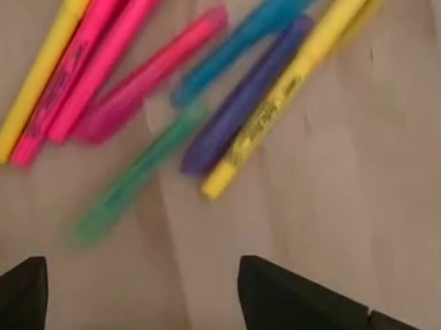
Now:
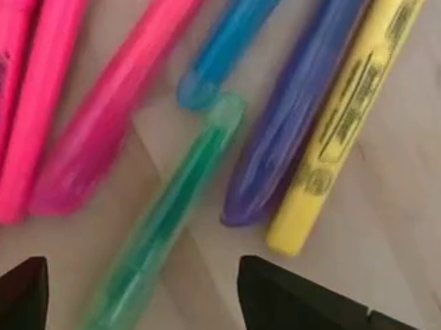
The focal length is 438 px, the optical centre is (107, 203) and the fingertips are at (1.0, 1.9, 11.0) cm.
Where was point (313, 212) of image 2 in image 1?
[230, 175]
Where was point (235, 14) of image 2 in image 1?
[211, 61]
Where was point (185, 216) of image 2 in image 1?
[159, 162]
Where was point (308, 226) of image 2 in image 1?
[225, 184]
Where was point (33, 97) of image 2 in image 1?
[94, 71]
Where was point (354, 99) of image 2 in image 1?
[262, 119]
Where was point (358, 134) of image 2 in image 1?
[260, 139]
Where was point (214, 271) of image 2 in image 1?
[166, 199]
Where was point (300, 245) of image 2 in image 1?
[218, 193]
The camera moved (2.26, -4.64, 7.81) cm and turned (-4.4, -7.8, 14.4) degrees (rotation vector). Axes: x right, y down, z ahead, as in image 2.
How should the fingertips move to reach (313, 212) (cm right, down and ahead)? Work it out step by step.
In image 1: (230, 175)
Lens distortion: small
With the camera's turn undone = (230, 175) rotated by (4.4, 7.8, -14.4) degrees = (282, 100)
Parallax in y = 100 - 212 = -112 px
Pixels from centre = 100 - 203 = -103 px
Depth = (focal length * move down - pixels from centre * move ahead) / parallax = (438 * (-4.64) - (-103) * 7.81) / (-112) = (-2032.32 - (-804.43)) / (-112) = -1227.89 / (-112) = 11.0 cm
Right of the camera = (x - centre x) * depth / focal length = (313 - 107) * 11.0 / 438 = 5.2 cm
Down from the camera = (y - centre y) * depth / focal length = (212 - 203) * 11.0 / 438 = 0.2 cm
Offset = (right, down, depth) - fingertips = (5.2, 0.2, 11.0) - (1.0, 1.9, 11.0) = (4.2, -1.7, 0.0) cm
Between the fingers? maybe
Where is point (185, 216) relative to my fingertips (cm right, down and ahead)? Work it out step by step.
In image 1: (159, 162)
Lens distortion: small
With the camera's turn undone = (159, 162) rotated by (4.4, 7.8, -14.4) degrees = (204, 107)
Parallax in y = 107 - 216 = -109 px
Pixels from centre = 107 - 203 = -96 px
Depth = (focal length * move down - pixels from centre * move ahead) / parallax = (438 * (-4.64) - (-96) * 7.81) / (-109) = (-2032.32 - (-749.76)) / (-109) = -1282.56 / (-109) = 11.8 cm
Right of the camera = (x - centre x) * depth / focal length = (185 - 107) * 11.8 / 438 = 2.1 cm
Down from the camera = (y - centre y) * depth / focal length = (216 - 203) * 11.8 / 438 = 0.4 cm
Offset = (right, down, depth) - fingertips = (2.1, 0.4, 11.8) - (1.0, 1.9, 11.0) = (1.1, -1.5, 0.8) cm
Between the fingers? maybe
